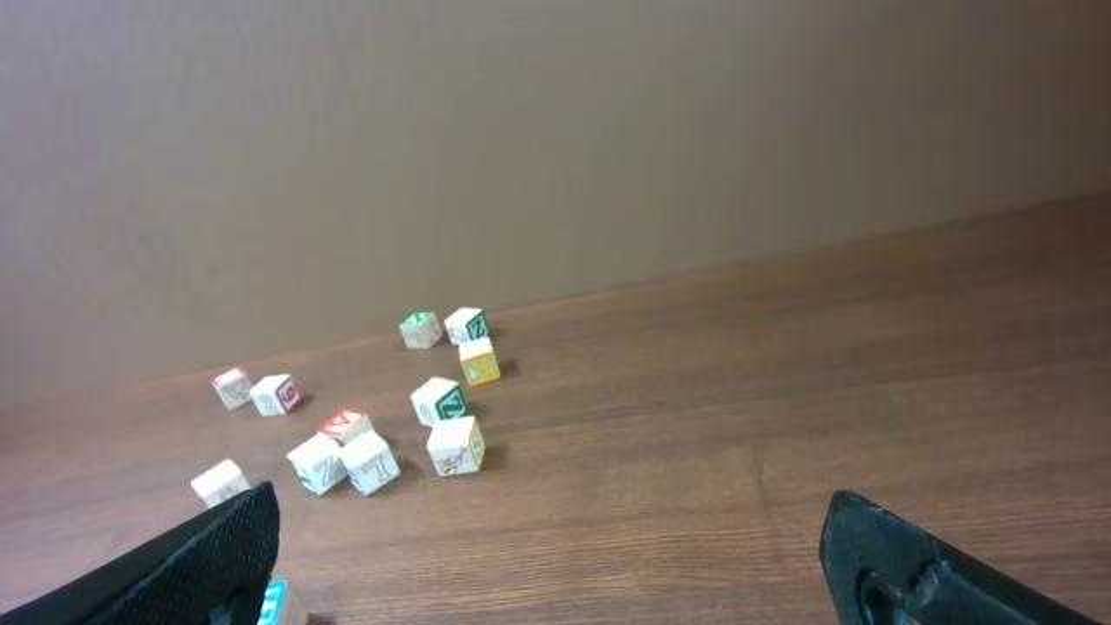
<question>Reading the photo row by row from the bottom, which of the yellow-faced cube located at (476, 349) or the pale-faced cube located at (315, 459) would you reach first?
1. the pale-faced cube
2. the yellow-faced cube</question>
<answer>1.</answer>
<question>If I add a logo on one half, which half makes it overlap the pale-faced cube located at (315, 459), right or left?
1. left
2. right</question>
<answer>1.</answer>
